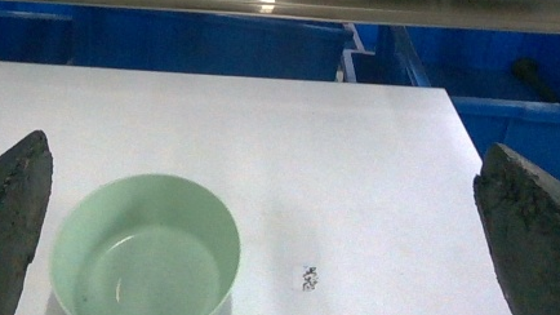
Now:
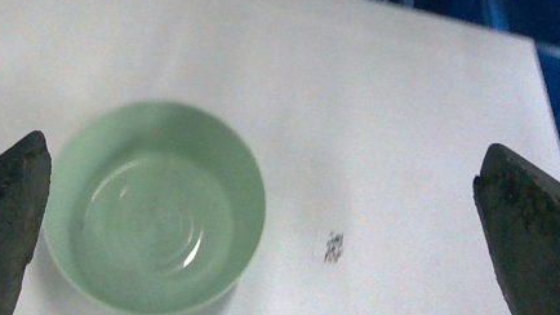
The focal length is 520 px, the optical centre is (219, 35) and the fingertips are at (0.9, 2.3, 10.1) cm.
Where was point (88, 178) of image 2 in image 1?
[86, 254]
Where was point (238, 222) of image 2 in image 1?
[220, 268]
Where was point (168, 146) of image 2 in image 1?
[152, 220]
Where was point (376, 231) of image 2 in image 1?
[343, 259]
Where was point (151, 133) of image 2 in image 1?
[136, 208]
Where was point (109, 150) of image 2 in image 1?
[102, 228]
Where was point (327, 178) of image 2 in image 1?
[294, 223]
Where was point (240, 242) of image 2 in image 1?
[223, 281]
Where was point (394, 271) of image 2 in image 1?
[365, 288]
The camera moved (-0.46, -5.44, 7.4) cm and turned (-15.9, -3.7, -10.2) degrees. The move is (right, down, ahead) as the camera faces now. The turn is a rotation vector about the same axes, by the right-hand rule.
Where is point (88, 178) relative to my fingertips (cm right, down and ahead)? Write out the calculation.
Same point in image 1: (86, 254)
Lens distortion: small
Corrected for the turn = (86, 254) rotated by (15.9, 3.7, 10.2) degrees = (107, 76)
Parallax in y = 76 - 178 = -102 px
Pixels from centre = 76 - 35 = 41 px
Depth = (focal length × move down - pixels from centre × move ahead) / parallax = (520 × (-5.44) - 41 × 7.4) / (-102) = (-2828.8 - 303.4) / (-102) = -3132.2 / (-102) = 30.7 cm
Right of the camera = (x - centre x) × depth / focal length = (88 - 219) × 30.7 / 520 = -7.7 cm
Down from the camera = (y - centre y) × depth / focal length = (178 - 35) × 30.7 / 520 = 8.4 cm
Offset = (right, down, depth) - fingertips = (-7.7, 8.4, 30.7) - (0.9, 2.3, 10.1) = (-8.6, 6.1, 20.6) cm
Between the fingers? no
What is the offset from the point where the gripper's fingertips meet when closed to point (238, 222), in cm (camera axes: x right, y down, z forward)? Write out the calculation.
Same point in image 1: (220, 268)
Lens distortion: small
Corrected for the turn = (220, 268) rotated by (15.9, 3.7, 10.2) degrees = (226, 111)
Parallax in y = 111 - 222 = -111 px
Pixels from centre = 111 - 35 = 76 px
Depth = (focal length × move down - pixels from centre × move ahead) / parallax = (520 × (-5.44) - 76 × 7.4) / (-111) = (-2828.8 - 562.4) / (-111) = -3391.2 / (-111) = 30.6 cm
Right of the camera = (x - centre x) × depth / focal length = (238 - 219) × 30.6 / 520 = 1.1 cm
Down from the camera = (y - centre y) × depth / focal length = (222 - 35) × 30.6 / 520 = 11.0 cm
Offset = (right, down, depth) - fingertips = (1.1, 11.0, 30.6) - (0.9, 2.3, 10.1) = (0.2, 8.7, 20.5) cm
Between the fingers? no
